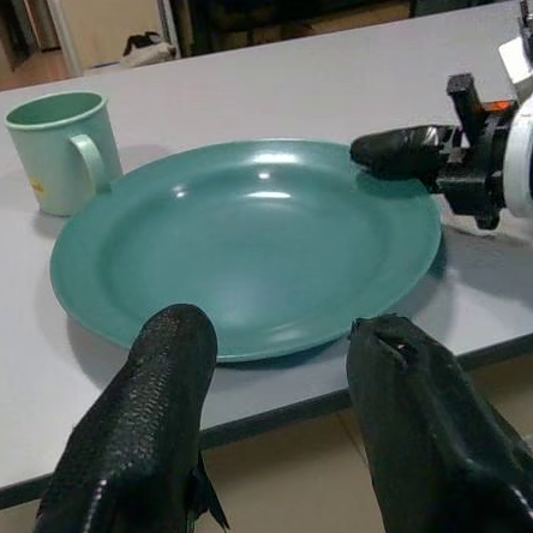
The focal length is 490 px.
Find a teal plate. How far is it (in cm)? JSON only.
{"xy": [271, 234], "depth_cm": 34.5}
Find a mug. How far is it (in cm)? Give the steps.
Location: (60, 132)
Endpoints: (24, 168), (111, 132)
Size in the image = √((111 − 24)² + (168 − 132)²) = 94 px
Real size ≈ 7.3 cm
Depth = focal length × real size / size in the image = 490 × 7.3 / 94 = 38.1 cm
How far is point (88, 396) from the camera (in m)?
0.255
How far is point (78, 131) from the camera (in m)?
0.366
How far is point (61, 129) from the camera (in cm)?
35.9
